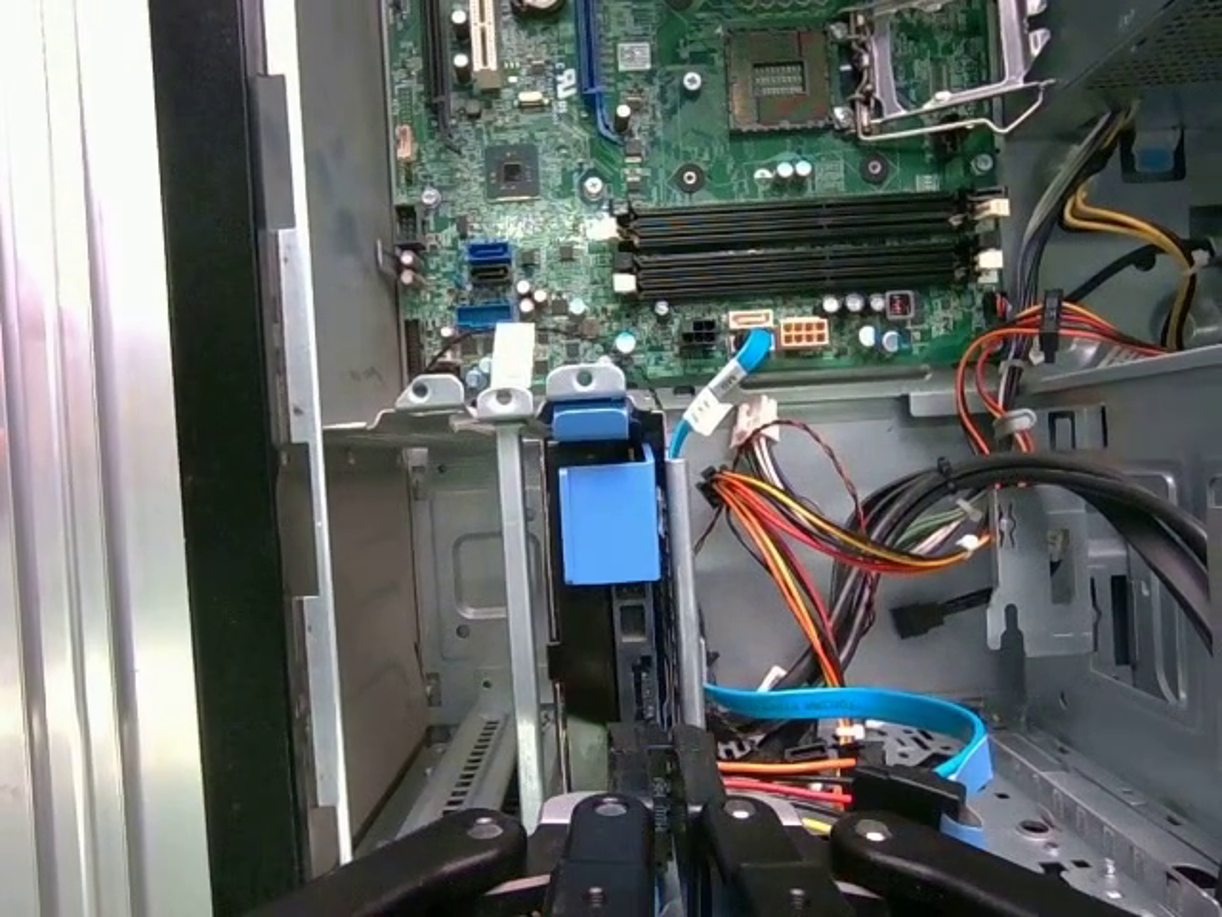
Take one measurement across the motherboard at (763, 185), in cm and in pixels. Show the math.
Actual span ≈ 24.2 cm
Edge pixels: (398, 195), (994, 179)
Span in pixels = √((994 − 398)² + (195 − 179)²) = 596 px
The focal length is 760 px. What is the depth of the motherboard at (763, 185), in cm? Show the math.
Depth = focal length × actual span ÷ span in pixels = 760 × 24.2 ÷ 596 = 30.9 cm
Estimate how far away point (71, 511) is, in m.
0.33
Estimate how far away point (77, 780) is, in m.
0.30
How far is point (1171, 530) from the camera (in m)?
0.21
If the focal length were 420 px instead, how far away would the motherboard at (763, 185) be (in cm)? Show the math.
Depth = focal length × actual span ÷ span in pixels = 420 × 24.2 ÷ 596 = 17.1 cm
